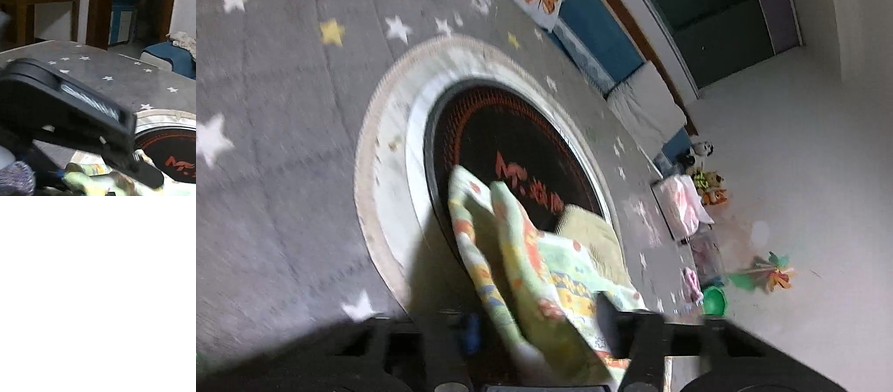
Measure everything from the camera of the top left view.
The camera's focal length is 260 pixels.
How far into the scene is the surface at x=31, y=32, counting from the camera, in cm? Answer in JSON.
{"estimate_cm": 309.1}
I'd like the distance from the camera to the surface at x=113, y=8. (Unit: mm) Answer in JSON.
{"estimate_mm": 3169}
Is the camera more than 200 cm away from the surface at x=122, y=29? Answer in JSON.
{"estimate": true}
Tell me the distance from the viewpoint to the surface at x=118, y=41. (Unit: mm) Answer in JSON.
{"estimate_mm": 3567}
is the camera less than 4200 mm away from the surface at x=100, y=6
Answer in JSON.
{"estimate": true}
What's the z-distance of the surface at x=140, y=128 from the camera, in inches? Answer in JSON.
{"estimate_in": 15.6}
